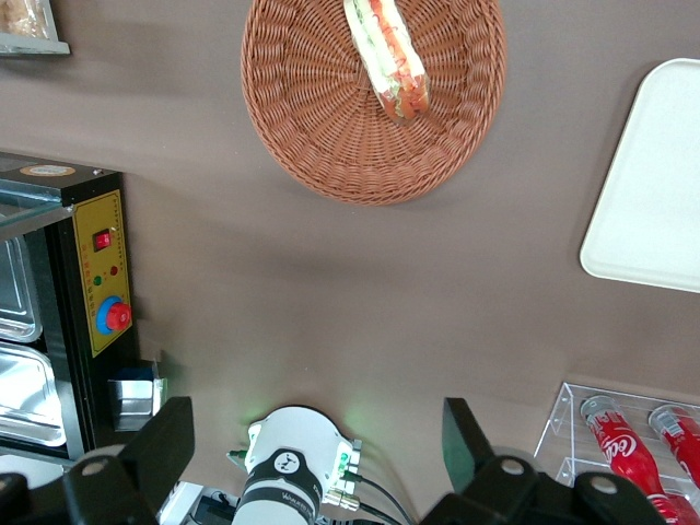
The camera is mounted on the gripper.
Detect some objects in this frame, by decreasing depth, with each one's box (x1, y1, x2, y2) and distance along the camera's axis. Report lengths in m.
1. clear plastic bin: [535, 383, 700, 512], 0.690 m
2. silver metal tray: [0, 343, 66, 446], 0.667 m
3. red soda bottle: [649, 405, 700, 488], 0.602 m
4. silver metal tray: [0, 237, 42, 342], 0.599 m
5. red soda bottle: [581, 395, 680, 524], 0.560 m
6. white rectangular tray: [580, 59, 700, 292], 0.540 m
7. brown wicker basket: [242, 0, 505, 205], 0.526 m
8. wrapped sandwich: [343, 0, 430, 124], 0.409 m

